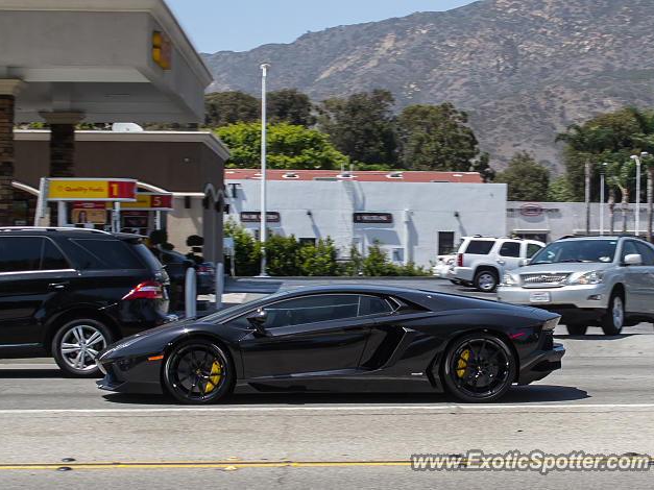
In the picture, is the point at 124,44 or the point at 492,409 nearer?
the point at 492,409

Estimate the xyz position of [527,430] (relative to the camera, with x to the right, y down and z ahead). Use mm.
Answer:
(1733, 1603, 7319)

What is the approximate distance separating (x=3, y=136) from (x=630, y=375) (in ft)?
39.4

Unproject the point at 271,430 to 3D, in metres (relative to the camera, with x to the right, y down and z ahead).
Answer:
(-0.48, 1.61, 7.35)

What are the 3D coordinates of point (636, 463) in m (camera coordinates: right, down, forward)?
(2.29, 1.61, 6.24)

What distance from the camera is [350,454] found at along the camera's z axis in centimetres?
651

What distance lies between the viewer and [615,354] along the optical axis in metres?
13.1

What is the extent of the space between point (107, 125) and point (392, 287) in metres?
43.9

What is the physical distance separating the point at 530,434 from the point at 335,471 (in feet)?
6.62

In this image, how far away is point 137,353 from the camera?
329 inches

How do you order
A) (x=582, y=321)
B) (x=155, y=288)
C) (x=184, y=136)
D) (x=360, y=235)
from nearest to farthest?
1. (x=155, y=288)
2. (x=582, y=321)
3. (x=184, y=136)
4. (x=360, y=235)

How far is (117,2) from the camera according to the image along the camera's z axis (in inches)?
583

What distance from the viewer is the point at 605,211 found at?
7249cm

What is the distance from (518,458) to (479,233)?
143 ft

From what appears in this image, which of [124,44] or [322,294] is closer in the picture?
[322,294]

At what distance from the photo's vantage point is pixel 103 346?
10383mm

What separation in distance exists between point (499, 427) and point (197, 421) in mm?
2685

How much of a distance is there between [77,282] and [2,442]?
3679mm

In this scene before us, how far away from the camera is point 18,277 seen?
10387 millimetres

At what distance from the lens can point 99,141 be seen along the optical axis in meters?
30.2

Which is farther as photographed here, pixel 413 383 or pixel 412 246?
pixel 412 246

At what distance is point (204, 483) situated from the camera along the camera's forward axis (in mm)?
5725

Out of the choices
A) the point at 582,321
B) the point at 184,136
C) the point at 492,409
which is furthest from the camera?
the point at 184,136
